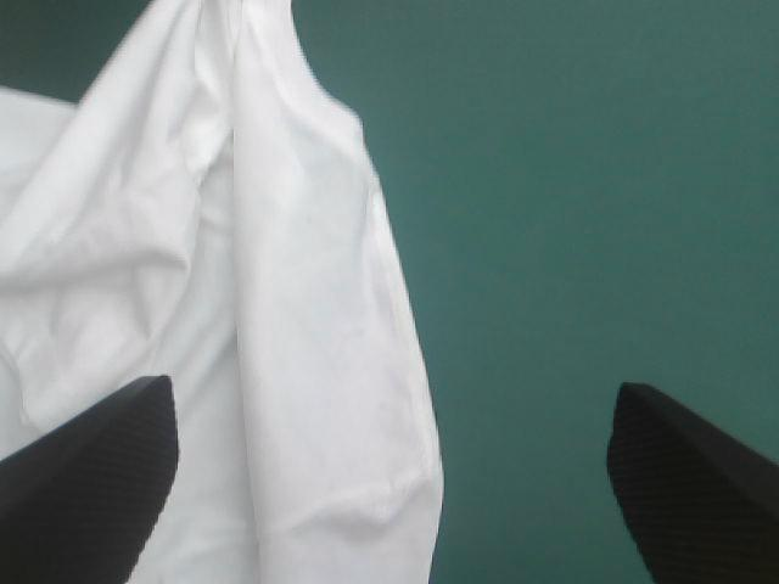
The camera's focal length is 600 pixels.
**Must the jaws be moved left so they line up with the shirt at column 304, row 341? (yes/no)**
Yes

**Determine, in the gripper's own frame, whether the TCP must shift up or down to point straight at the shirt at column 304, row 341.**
down

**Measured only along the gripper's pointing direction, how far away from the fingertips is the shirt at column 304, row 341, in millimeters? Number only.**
191

